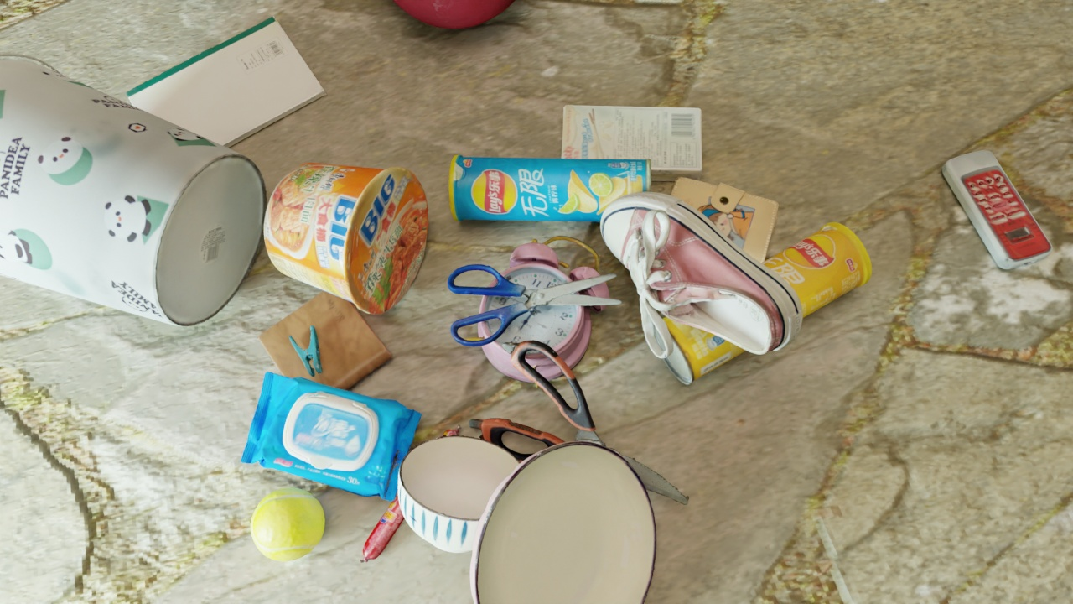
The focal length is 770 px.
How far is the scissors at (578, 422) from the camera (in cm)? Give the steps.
Opposite edges: (473, 426), (686, 496)
True size across the line of sight ≈ 20.9 cm
Apparent size = √((686 − 473)² + (496 − 426)²) = 224 px
Distance = focal length × true size ÷ apparent size = 770 × 20.9 ÷ 224 = 71.8 cm
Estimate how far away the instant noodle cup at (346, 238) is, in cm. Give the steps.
Opposite edges: (263, 233), (428, 233)
True size across the line of sight ≈ 16.9 cm
Apparent size = 428 − 263 = 165 px
Distance = focal length × true size ÷ apparent size = 770 × 16.9 ÷ 165 = 78.9 cm
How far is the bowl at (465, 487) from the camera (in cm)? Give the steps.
Opposite edges: (482, 439), (426, 542)
True size across the line of sight ≈ 10.5 cm
Apparent size = √((482 − 426)² + (542 − 439)²) = 117 px
Distance = focal length × true size ÷ apparent size = 770 × 10.5 ÷ 117 = 69.1 cm
